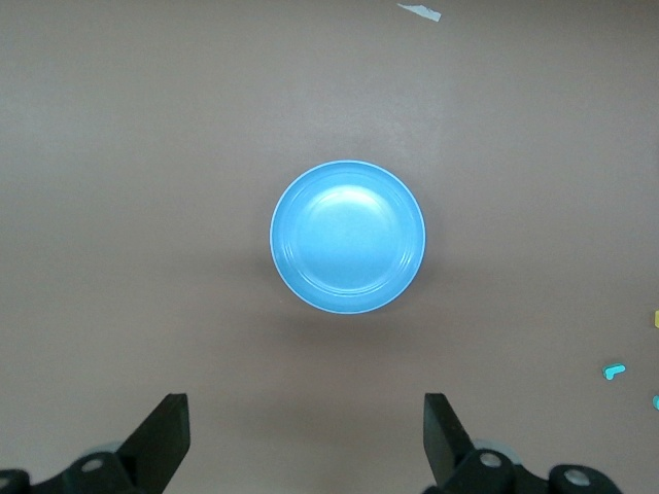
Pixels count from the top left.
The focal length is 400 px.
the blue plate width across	198 mm
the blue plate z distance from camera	527 mm
